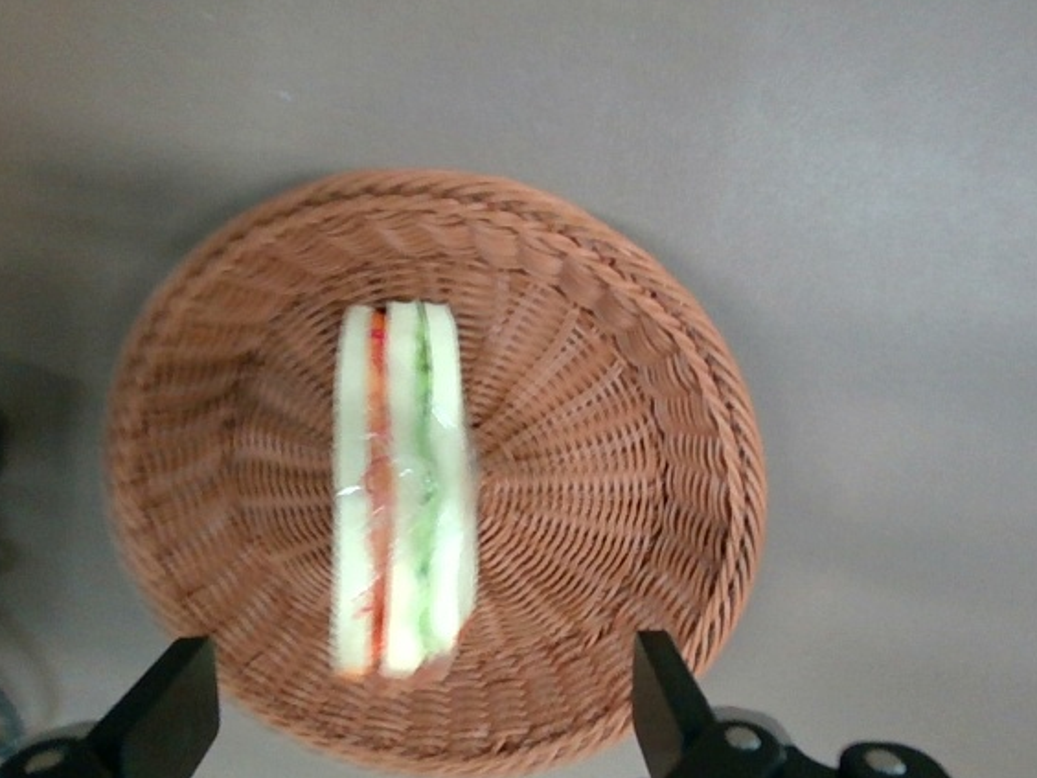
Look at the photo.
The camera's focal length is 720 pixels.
(1) How long is the sandwich, measured along its longest visible side?
[A] 153 mm
[B] 240 mm
Solution: [A] 153 mm
(2) From the camera's point of view, which is nearer: the sandwich or the basket?
[A] the basket
[B] the sandwich
Solution: [B] the sandwich
(3) need width of the sandwich
[A] 231 mm
[B] 56 mm
[C] 144 mm
[D] 90 mm
Solution: [B] 56 mm
